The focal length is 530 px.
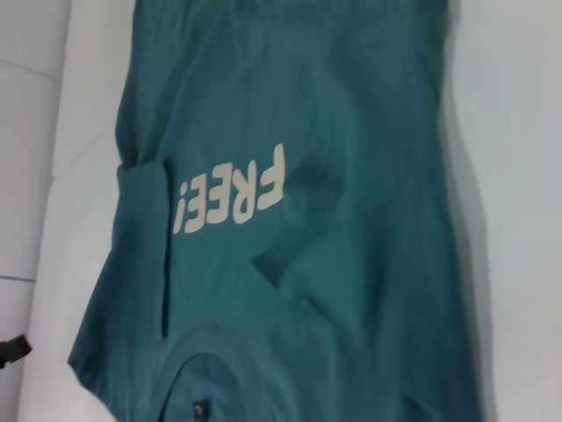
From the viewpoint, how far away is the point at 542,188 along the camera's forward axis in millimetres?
239

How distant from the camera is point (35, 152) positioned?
103.8cm

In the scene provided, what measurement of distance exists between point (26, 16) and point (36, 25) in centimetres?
2.5

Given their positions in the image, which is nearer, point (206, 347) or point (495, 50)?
point (495, 50)

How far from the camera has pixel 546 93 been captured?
0.806 feet

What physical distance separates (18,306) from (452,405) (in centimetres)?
89.8

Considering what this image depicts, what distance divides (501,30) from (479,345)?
15.7cm

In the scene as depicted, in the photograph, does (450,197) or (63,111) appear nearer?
(450,197)

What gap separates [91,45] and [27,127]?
23.6 centimetres

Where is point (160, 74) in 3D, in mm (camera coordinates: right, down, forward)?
(-145, -161, 619)

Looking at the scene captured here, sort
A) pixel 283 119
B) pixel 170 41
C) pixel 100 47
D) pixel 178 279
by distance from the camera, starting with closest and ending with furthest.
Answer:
pixel 283 119 → pixel 178 279 → pixel 170 41 → pixel 100 47

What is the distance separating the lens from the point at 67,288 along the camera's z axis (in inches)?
31.34

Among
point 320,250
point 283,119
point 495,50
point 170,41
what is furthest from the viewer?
point 170,41

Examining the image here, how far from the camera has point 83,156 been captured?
85.0cm

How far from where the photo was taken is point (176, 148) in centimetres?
55.0

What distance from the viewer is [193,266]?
1.571ft

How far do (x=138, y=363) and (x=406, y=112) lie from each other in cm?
38.1

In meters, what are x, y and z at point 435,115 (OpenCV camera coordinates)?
(0.081, -0.053, 0.287)

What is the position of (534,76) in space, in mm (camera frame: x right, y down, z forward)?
(116, -65, 252)

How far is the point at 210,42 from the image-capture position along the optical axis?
0.53 meters

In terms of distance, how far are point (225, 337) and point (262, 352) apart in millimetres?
52

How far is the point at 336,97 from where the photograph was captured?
346 mm
